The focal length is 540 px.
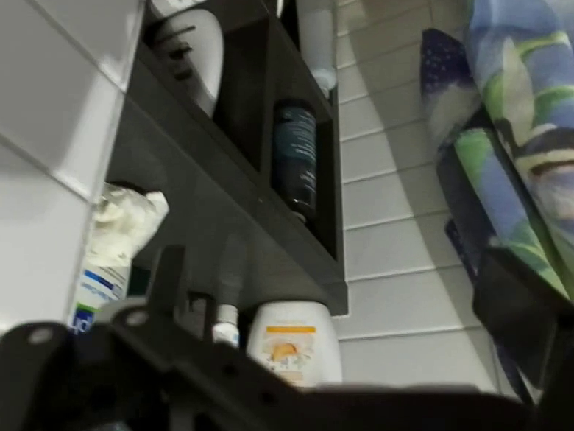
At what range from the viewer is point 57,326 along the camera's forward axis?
0.107 meters

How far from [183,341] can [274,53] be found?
57.7cm

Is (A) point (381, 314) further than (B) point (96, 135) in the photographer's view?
Yes

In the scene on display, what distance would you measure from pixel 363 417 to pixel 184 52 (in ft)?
1.916

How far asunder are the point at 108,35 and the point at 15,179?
11.2 cm

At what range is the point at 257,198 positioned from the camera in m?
0.515

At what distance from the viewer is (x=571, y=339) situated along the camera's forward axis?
0.365ft

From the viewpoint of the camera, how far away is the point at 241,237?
519mm

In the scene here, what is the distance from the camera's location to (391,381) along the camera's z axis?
62.1 cm

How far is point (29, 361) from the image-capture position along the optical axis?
95 mm

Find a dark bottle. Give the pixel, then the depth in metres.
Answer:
(294,152), 0.741 metres

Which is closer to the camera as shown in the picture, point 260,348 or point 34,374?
point 34,374

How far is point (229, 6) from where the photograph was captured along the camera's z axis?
63.6 cm

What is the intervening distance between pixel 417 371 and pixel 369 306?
0.098m

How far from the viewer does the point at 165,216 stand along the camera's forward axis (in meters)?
0.483

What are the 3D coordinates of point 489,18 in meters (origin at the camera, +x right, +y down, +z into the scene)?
(0.215, -0.212, 0.603)

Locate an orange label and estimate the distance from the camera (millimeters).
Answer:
[294,340], 624 millimeters

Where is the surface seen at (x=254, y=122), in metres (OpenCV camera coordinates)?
(-0.035, -0.099, 0.571)

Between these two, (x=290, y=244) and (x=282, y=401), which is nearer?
(x=282, y=401)
